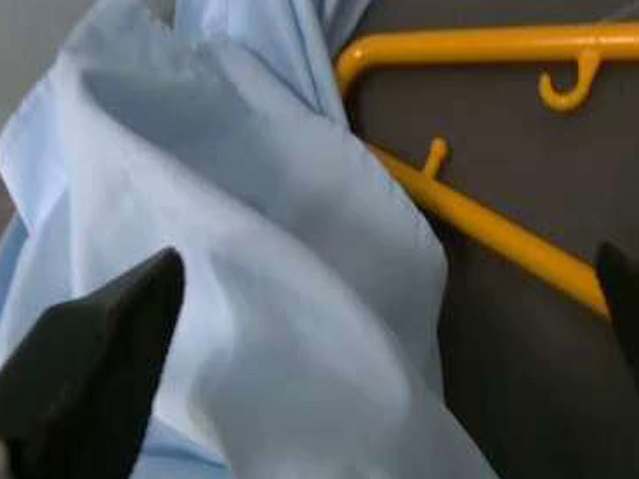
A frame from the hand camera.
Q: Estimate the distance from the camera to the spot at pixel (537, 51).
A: ~23.8 cm
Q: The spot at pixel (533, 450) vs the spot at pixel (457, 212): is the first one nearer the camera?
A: yes
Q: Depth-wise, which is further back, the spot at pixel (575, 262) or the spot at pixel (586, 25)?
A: the spot at pixel (586, 25)
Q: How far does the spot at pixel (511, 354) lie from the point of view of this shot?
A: ~21.7 cm
